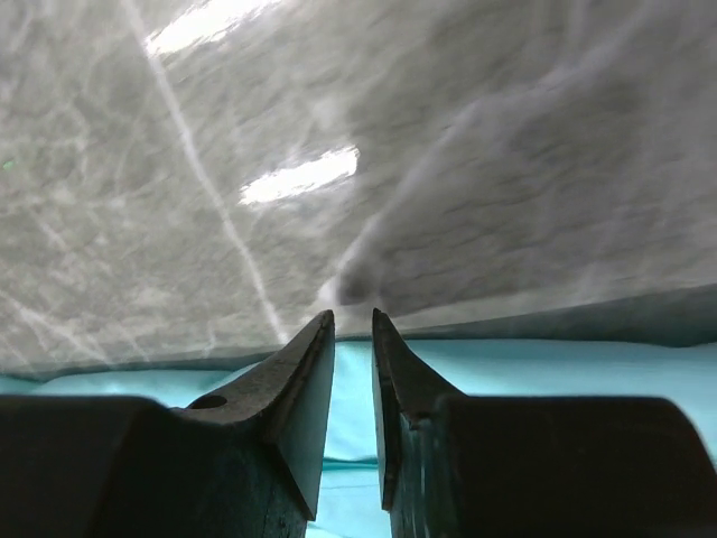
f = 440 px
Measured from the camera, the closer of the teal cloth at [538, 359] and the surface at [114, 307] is the teal cloth at [538, 359].
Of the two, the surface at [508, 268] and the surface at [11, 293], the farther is the surface at [11, 293].
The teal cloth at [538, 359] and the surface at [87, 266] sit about 17 cm from each other.
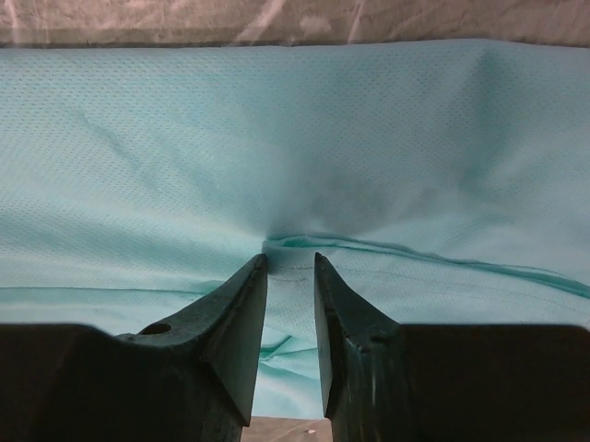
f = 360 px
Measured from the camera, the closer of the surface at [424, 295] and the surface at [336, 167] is the surface at [336, 167].
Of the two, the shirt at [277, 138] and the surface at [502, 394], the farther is the shirt at [277, 138].
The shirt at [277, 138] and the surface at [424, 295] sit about 12 cm from each other.
